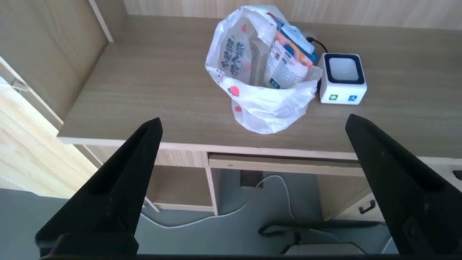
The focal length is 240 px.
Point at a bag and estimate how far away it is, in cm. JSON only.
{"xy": [268, 108], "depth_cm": 47.6}
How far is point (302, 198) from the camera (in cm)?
114.9
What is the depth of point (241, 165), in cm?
61.2
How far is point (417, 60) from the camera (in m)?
0.669
